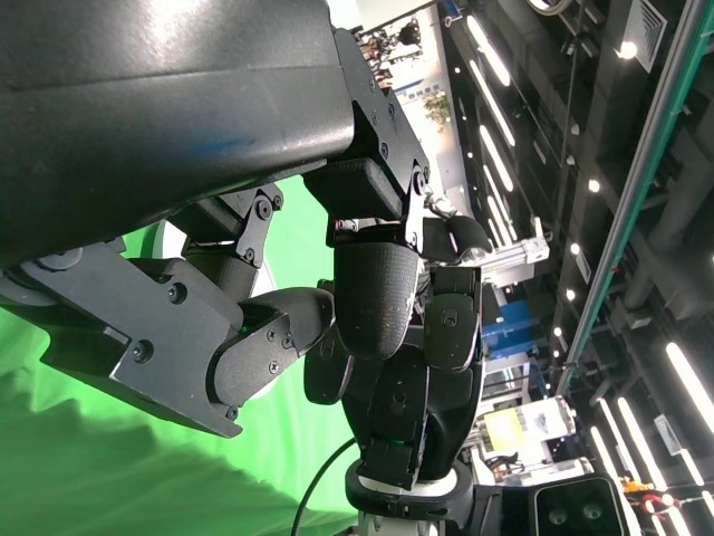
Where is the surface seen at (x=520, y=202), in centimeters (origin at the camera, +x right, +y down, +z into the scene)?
(188.5, -79.7, 530.3)

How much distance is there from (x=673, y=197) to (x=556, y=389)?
2996mm

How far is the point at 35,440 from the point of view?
224 millimetres

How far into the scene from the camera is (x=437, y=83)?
5.23 m

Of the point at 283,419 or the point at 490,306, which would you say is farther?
the point at 490,306

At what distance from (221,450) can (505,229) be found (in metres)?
5.41

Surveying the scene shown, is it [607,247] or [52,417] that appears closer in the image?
[52,417]

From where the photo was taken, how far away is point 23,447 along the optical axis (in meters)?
0.22

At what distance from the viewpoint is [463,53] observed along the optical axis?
518.8cm

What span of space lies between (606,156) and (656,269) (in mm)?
1093

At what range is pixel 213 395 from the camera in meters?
0.10

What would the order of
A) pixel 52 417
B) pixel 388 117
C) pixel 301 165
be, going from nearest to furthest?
pixel 301 165, pixel 388 117, pixel 52 417

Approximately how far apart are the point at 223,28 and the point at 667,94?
3.38 meters

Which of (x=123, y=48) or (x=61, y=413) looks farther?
(x=61, y=413)

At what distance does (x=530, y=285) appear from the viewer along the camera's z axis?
5.34 meters

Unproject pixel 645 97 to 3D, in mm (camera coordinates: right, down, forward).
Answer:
(2193, -1334, 3387)

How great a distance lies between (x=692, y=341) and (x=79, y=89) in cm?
476.0

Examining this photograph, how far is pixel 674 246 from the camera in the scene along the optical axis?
3579 mm

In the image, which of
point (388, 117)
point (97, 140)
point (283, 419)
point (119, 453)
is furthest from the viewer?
point (283, 419)

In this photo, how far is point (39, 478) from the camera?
0.24 m

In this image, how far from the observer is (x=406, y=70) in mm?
5223

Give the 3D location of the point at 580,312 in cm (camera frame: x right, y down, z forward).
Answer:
(262.4, 52.7, 530.3)

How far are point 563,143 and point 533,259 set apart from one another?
8.428 feet
